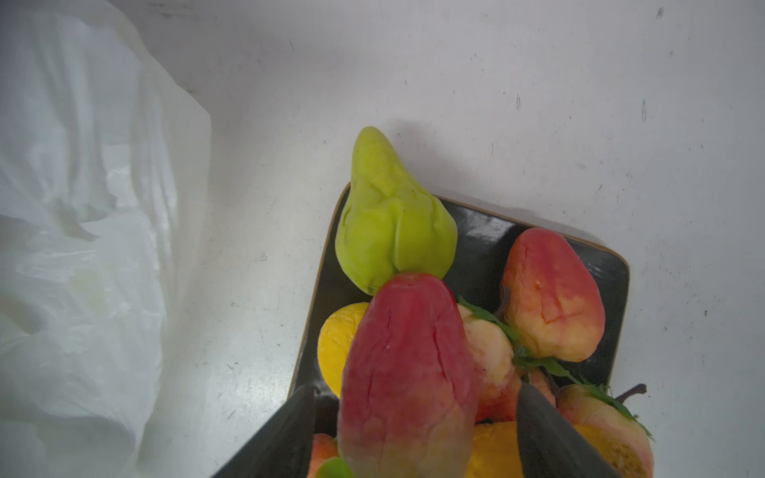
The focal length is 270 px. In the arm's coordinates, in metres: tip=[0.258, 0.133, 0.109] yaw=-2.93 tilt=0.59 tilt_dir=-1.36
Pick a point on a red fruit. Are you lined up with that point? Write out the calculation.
Red fruit: pixel (408, 373)
Going straight down, the gripper lands at: (403, 398)
Gap right in the image ≈ 0.001 m
Gap up in the image ≈ 0.010 m
Image right, in the arm's axes = (cos(yaw), sin(yaw)) = (cos(-2.93), sin(-2.93)) = (-0.978, -0.210)
Image up, in the arm's axes = (-sin(yaw), cos(yaw)) = (0.210, -0.978)
Move = gap right × image right + gap up × image up = 0.001 × (-0.978, -0.210) + 0.010 × (0.210, -0.978) = (0.001, -0.010) m
Goal = tip + move = (0.258, 0.133) + (0.001, -0.010) = (0.259, 0.123) m
Distance to move = √(0.001² + (-0.010)²) = 0.010 m
Lined up (within 0.02 m)? 0.010 < 0.02, so yes
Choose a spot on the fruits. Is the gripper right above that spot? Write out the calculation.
Fruits: pixel (551, 298)
Going straight down, the gripper lands at: (403, 398)
Gap right in the image ≈ 0.082 m
Gap up in the image ≈ 0.030 m
Image right, in the arm's axes = (cos(yaw), sin(yaw)) = (cos(-2.93), sin(-2.93)) = (-0.978, -0.210)
Image up, in the arm's axes = (-sin(yaw), cos(yaw)) = (0.210, -0.978)
Move = gap right × image right + gap up × image up = 0.082 × (-0.978, -0.210) + 0.030 × (0.210, -0.978) = (-0.074, -0.047) m
Goal = tip + move = (0.258, 0.133) + (-0.074, -0.047) = (0.184, 0.086) m
Distance to move = √((-0.074)² + (-0.047)²) = 0.088 m
Lined up (within 0.02 m)? 0.088 ≥ 0.02, so no
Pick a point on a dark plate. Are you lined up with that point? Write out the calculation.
Dark plate: pixel (480, 244)
Going straight down, the gripper lands at: (403, 398)
Gap right in the image ≈ 0.057 m
Gap up in the image ≈ 0.061 m
Image right, in the arm's axes = (cos(yaw), sin(yaw)) = (cos(-2.93), sin(-2.93)) = (-0.978, -0.210)
Image up, in the arm's axes = (-sin(yaw), cos(yaw)) = (0.210, -0.978)
Move = gap right × image right + gap up × image up = 0.057 × (-0.978, -0.210) + 0.061 × (0.210, -0.978) = (-0.043, -0.072) m
Goal = tip + move = (0.258, 0.133) + (-0.043, -0.072) = (0.215, 0.061) m
Distance to move = √((-0.043)² + (-0.072)²) = 0.084 m
Lined up (within 0.02 m)? 0.084 ≥ 0.02, so no
